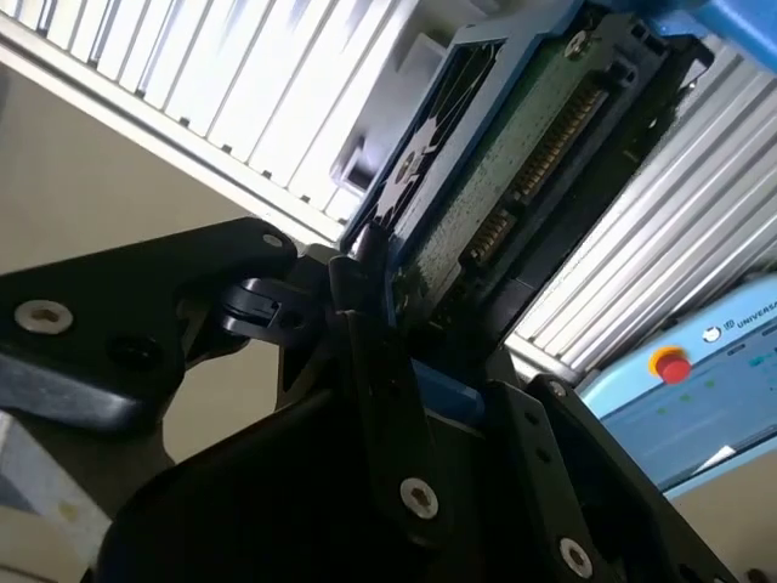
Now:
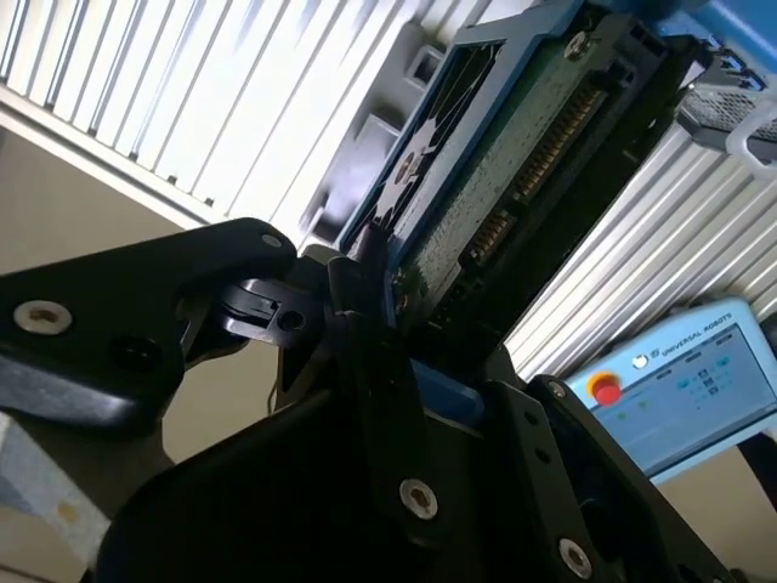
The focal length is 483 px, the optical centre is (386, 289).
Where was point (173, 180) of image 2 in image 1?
[185, 122]
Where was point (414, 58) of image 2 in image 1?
out of view
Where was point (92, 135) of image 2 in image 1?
[93, 67]
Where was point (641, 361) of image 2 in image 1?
[713, 333]
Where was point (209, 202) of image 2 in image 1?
[226, 149]
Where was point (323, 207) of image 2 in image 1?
[359, 151]
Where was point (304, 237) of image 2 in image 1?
[336, 187]
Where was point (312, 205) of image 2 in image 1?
[345, 151]
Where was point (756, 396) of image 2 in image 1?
out of view
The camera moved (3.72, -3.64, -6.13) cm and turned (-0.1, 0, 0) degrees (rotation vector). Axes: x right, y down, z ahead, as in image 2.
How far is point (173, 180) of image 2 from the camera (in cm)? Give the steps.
In image 1: (185, 122)
Lens distortion: small
Without the rotation = (185, 122) rotated by (0.1, 0, 0) degrees = (185, 121)
Disparity in y = 121 − 180 = -59 px
Pixels from centre = 121 − 289 = -168 px
Depth = (focal length × move down − pixels from centre × move ahead) ÷ disparity = (483 × (-3.64) − (-168) × (-6.13)) ÷ (-59) = (-1758.12 − 1029.84) ÷ (-59) = -2787.96 ÷ (-59) = 47.3 cm
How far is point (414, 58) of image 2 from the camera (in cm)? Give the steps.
In image 1: out of view, so can't triangulate
Estimated depth ≈ 42.0 cm
